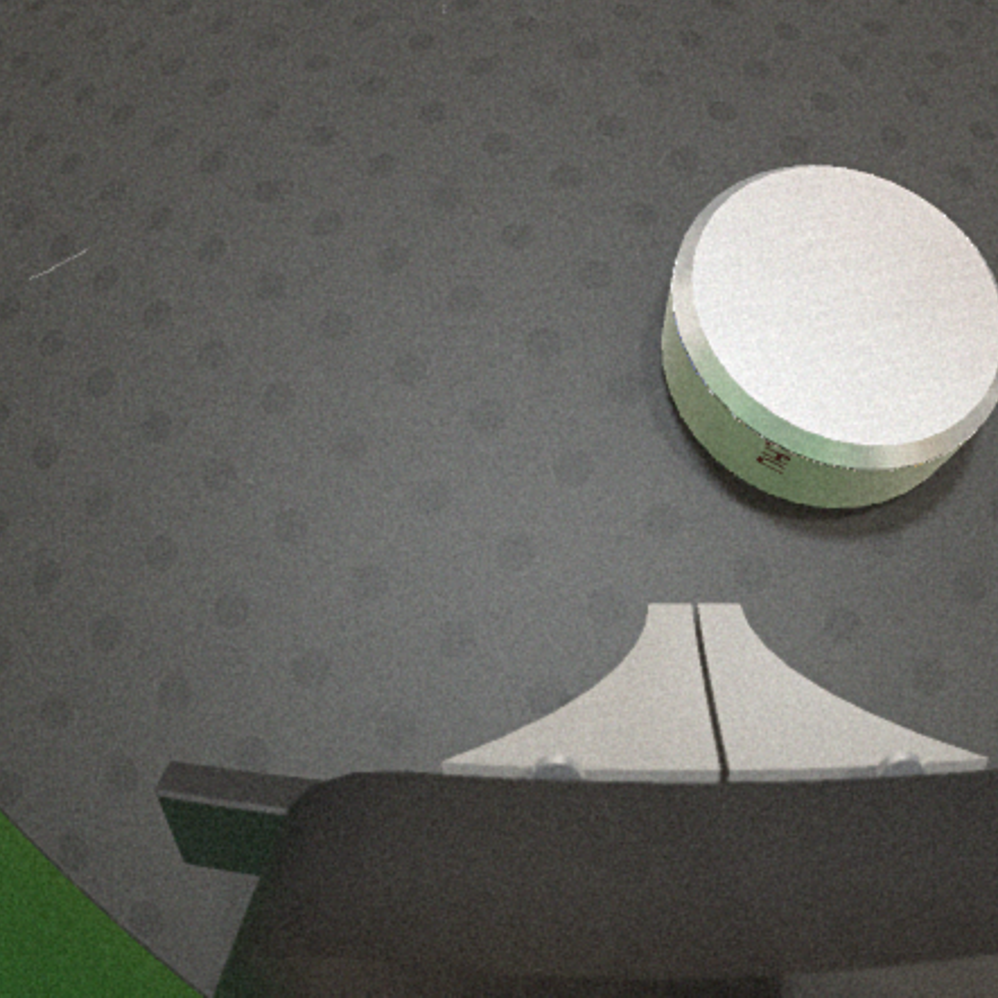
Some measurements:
1. Which would be closer to the fingertips, the surface at (x=872, y=549) or the surface at (x=120, y=267)?
The surface at (x=872, y=549) — that one's closer.
2. If the hand keeps moving straight where it points, how far until the fingertips are level with the can, in centimeters?
The can is 7.7 cm ahead.
3. hand lined up w/ the can to within 3 cm? Answer yes or no.
no
